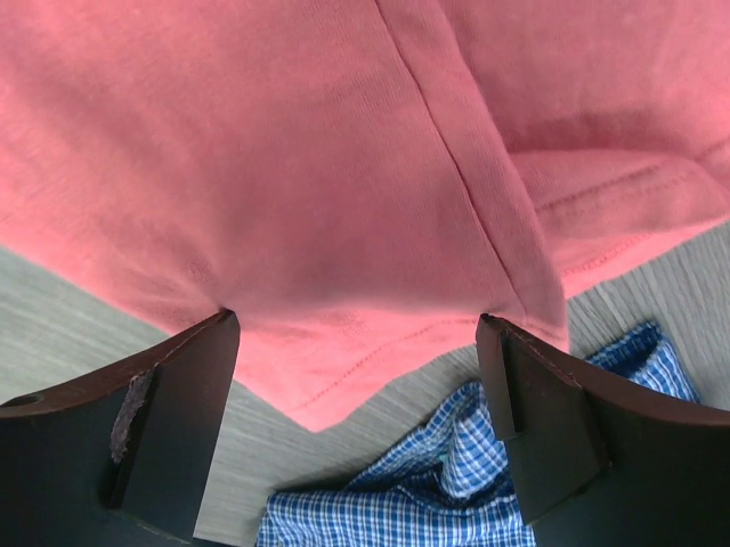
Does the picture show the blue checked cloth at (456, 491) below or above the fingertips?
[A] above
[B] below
B
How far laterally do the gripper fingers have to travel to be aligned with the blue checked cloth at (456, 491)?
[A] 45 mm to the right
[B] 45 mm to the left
A
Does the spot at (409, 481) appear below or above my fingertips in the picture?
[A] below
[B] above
A
